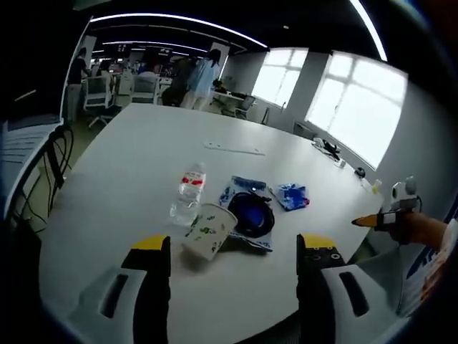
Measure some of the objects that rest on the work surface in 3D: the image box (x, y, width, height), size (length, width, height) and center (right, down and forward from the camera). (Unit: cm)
- white paper cup: [183, 204, 55, 57]; [7.2, 5.9, 7.7]; [-3.4, 10.7, 22.2] cm

